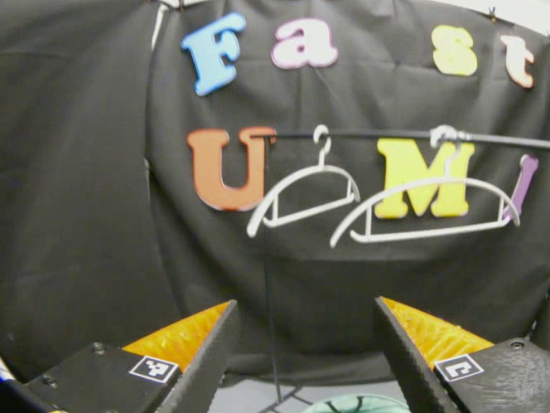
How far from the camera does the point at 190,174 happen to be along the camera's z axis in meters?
0.847

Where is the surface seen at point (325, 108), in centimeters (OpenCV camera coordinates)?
(14.9, -33.9, 74.2)

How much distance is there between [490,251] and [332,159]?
70.5 cm

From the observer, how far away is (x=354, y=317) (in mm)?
906

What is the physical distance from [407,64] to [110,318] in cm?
131.2

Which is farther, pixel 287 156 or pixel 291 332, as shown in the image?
pixel 291 332

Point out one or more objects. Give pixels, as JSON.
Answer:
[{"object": "bare hangers", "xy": [424, 206]}]

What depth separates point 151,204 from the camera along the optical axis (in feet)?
2.799

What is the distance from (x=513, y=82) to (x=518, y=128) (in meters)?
0.201

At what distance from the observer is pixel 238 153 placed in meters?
0.823

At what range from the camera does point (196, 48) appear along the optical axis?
72.9 cm

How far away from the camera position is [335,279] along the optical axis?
2.837ft

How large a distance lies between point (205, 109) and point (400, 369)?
34.74 inches

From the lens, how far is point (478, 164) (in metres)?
0.684

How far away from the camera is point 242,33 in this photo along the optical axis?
701 millimetres

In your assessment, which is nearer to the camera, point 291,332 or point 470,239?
point 470,239

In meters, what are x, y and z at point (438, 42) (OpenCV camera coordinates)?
(0.533, -0.628, 0.599)

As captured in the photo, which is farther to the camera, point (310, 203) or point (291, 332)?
point (291, 332)
